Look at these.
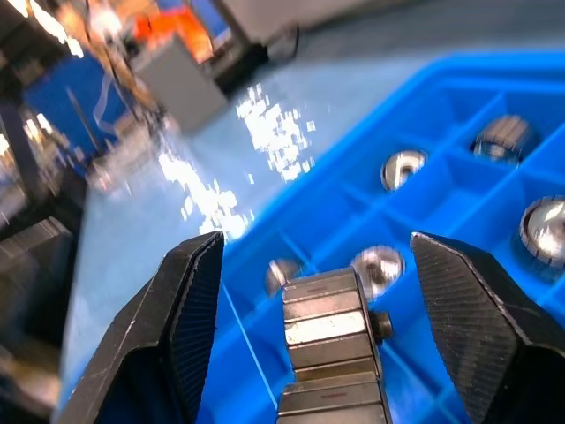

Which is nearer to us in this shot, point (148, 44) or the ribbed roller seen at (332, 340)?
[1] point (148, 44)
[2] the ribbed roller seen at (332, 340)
2

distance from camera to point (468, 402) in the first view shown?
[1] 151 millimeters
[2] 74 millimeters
2

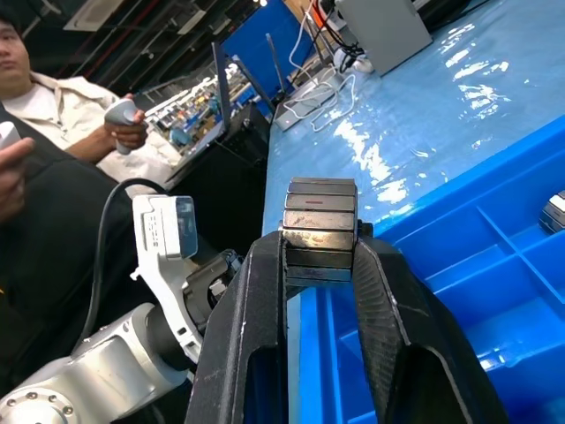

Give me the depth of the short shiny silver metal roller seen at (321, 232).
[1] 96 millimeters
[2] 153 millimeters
1

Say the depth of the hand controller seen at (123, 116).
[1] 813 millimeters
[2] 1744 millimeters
1

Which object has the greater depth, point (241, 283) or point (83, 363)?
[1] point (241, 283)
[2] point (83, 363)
2

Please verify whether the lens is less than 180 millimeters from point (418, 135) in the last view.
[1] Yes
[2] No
2

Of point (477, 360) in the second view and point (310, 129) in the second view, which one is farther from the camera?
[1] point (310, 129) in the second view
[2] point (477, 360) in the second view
1

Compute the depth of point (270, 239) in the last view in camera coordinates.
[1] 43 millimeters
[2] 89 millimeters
2

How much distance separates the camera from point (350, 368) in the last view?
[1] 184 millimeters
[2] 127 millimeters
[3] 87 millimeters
1

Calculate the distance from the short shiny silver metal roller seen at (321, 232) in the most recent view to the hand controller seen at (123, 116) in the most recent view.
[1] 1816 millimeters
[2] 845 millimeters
2

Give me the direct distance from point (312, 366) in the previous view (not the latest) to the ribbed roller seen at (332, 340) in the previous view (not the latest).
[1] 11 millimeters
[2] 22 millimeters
1

